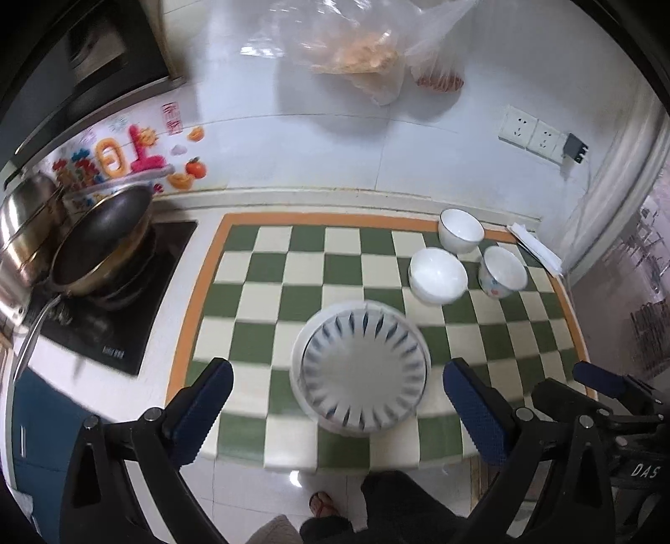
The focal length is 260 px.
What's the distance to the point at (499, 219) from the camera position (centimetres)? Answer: It's 58.9 cm away.
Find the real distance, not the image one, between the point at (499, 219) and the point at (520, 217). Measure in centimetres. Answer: 7.9 cm
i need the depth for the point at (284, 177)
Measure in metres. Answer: The camera is 0.544 m from the point at (284, 177).
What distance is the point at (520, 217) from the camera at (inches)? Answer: Somewhere near 22.9 in.
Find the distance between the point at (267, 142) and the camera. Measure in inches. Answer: That's 18.4 in.
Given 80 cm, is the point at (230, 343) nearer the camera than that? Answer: yes
